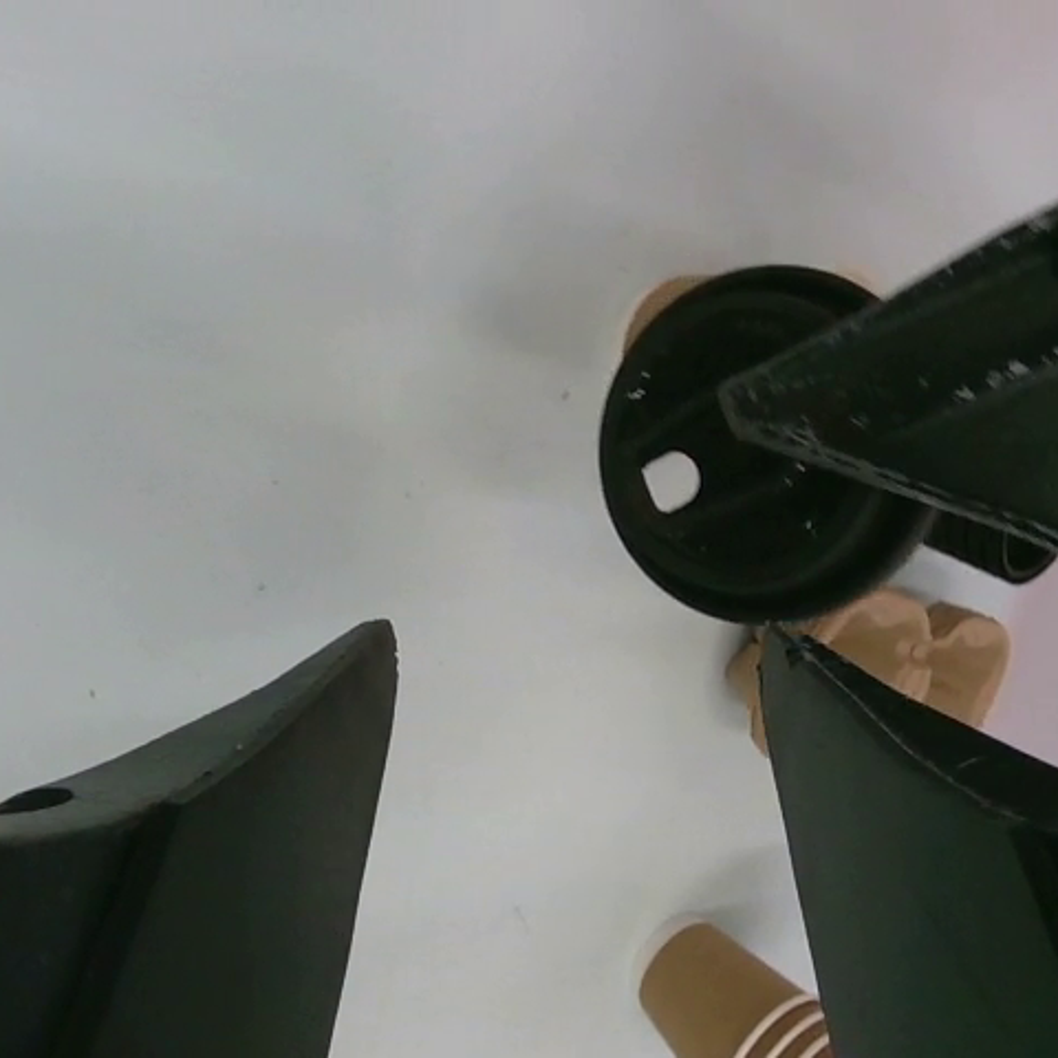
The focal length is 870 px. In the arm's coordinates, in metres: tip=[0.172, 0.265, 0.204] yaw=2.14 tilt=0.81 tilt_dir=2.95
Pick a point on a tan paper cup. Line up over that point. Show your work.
Tan paper cup: pixel (715, 1001)
Spot straight below the gripper: (256, 435)
Offset right in the picture ~ 0.190 m
Offset up in the picture ~ -0.336 m
Picture right, in the arm's axes = (cos(yaw), sin(yaw)) = (cos(2.14), sin(2.14)) = (-0.539, 0.842)
Picture up, in the arm's axes = (-sin(yaw), cos(yaw)) = (-0.842, -0.539)
Move = offset right * picture right + offset up * picture up = 0.190 * (-0.539, 0.842) + (-0.336) * (-0.842, -0.539) = (0.181, 0.341) m
New position = tip + move = (0.172, 0.265) + (0.181, 0.341) = (0.353, 0.606) m
Distance to move = sqrt(0.181**2 + 0.341**2) = 0.386 m
Lined up before moving (within 0.02 m)? 0.386 >= 0.02, so no
